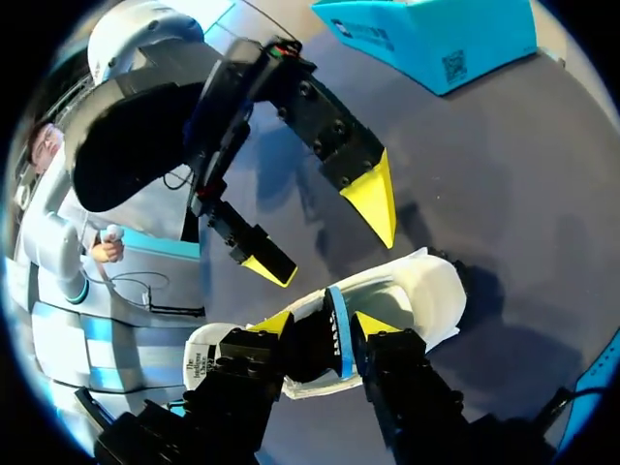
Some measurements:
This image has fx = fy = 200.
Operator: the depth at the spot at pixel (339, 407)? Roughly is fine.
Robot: 8 inches
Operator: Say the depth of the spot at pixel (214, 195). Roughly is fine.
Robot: 5 inches
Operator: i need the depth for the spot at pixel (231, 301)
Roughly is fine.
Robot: 14 inches
